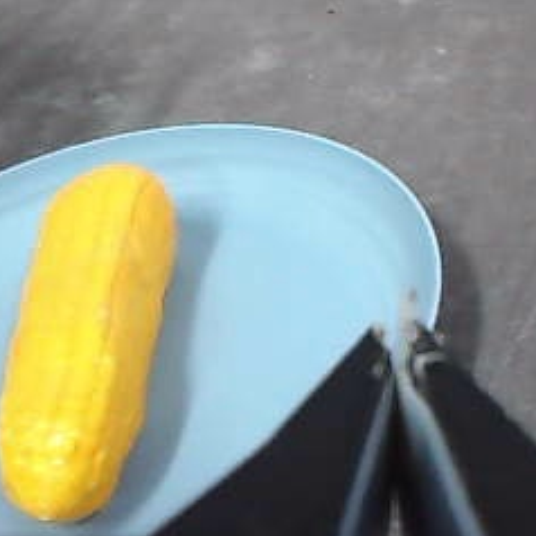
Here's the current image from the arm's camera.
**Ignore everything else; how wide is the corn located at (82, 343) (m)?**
Approximately 0.037 meters.

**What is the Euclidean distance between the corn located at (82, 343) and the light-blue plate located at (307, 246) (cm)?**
Straight line: 9.6 centimeters.

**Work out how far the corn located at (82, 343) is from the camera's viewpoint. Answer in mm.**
272 millimeters or so.

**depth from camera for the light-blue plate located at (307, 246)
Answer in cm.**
Depth: 35.0 centimeters.

